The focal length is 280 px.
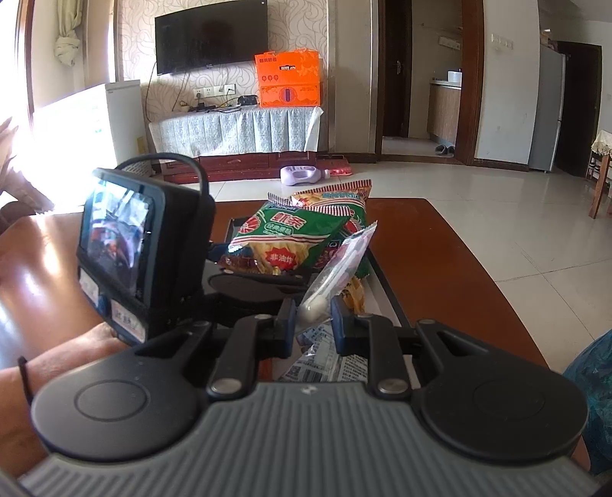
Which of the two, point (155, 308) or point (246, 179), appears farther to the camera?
point (246, 179)

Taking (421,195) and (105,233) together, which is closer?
(105,233)

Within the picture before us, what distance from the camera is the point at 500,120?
2360 mm

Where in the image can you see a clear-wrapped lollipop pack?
(340,259)

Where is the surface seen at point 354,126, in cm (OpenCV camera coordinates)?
(38.1, -98.0, 239.9)

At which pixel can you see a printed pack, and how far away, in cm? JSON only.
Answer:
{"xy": [325, 363], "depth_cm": 21.3}

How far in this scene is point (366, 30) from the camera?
1937mm

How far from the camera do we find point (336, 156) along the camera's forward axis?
247.8cm

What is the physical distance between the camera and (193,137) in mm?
1974

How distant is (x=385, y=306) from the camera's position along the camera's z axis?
0.288 meters

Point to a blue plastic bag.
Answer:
(592,401)

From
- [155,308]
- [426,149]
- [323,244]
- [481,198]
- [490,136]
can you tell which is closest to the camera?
[155,308]

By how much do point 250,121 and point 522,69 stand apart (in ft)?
9.556

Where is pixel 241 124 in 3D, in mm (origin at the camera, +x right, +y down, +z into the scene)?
(-508, -818, 1928)

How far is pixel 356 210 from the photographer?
0.328 metres

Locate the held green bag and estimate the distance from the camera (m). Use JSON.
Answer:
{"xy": [290, 236], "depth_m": 0.288}

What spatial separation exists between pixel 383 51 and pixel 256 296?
2582 mm

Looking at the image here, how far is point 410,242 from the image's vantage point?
43.9cm

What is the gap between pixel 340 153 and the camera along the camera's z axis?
2525 mm

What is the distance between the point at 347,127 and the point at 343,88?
365mm

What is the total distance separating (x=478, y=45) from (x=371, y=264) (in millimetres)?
2959
